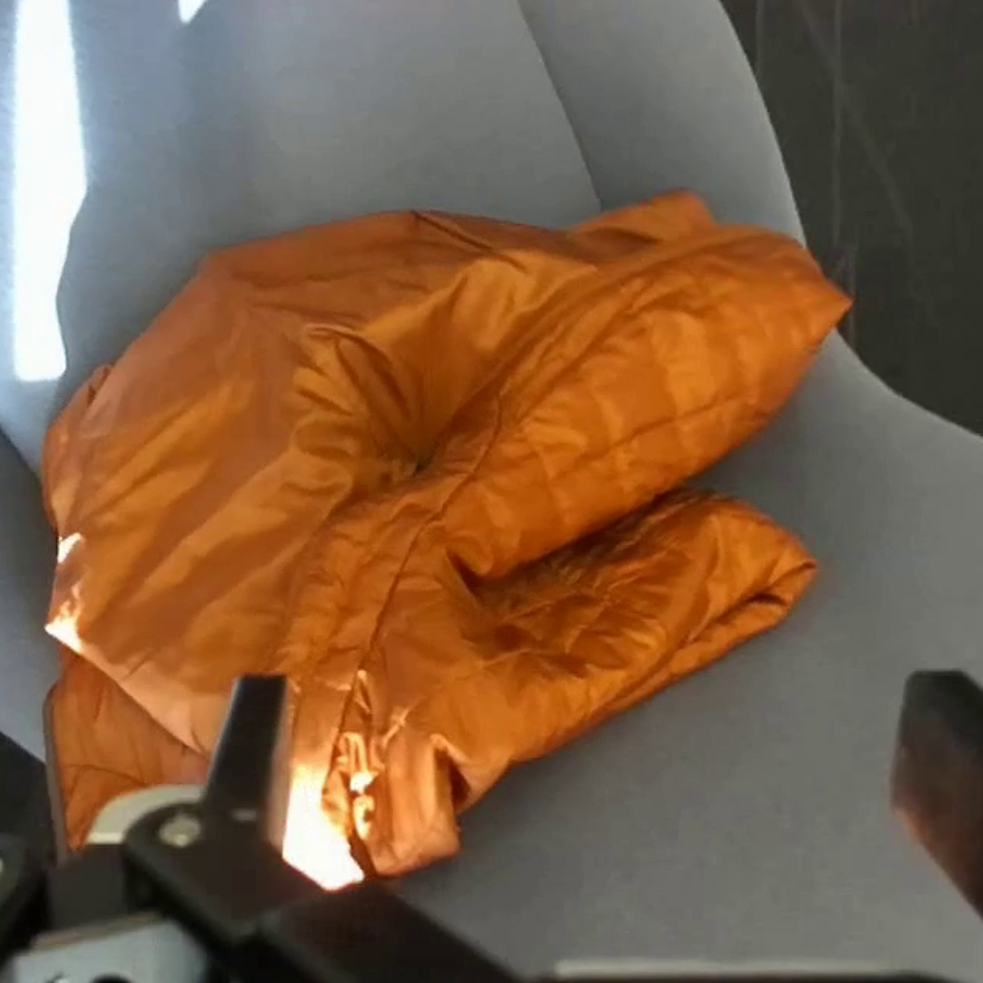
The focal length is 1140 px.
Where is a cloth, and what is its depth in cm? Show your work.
Pixel: (302, 483)
Opposite edges: (53, 570), (770, 521)
Span in the image = √((770 − 53)² + (570 − 521)²) = 719 px
Physical span ≈ 40.7 cm
Distance from the camera = focal length × physical span / span in the image = 1140 × 40.7 / 719 = 64.5 cm
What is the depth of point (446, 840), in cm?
56.1
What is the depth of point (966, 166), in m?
1.677
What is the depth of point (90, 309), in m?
0.744
